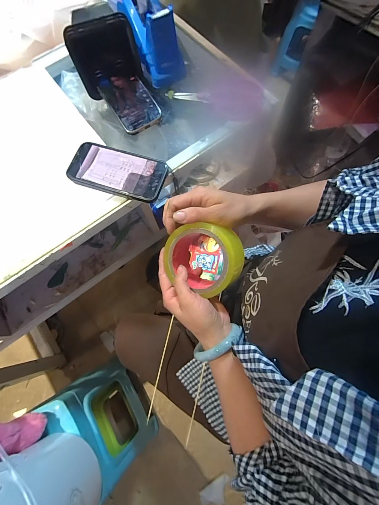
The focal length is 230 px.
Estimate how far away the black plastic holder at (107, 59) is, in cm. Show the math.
Edges: (70, 25), (102, 99)
Physical size ≈ 13.6 cm
Apparent size = √((102 − 70)² + (99 − 25)²) = 81 px
Distance from the camera = focal length × physical size / apparent size = 230 × 13.6 / 81 = 38.6 cm
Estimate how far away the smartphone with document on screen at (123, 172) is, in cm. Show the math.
Edges: (71, 161), (163, 186)
Physical size ≈ 15.7 cm
Apparent size = √((163 − 71)² + (186 − 161)²) = 95 px
Distance from the camera = focal length × physical size / apparent size = 230 × 15.7 / 95 = 38.0 cm
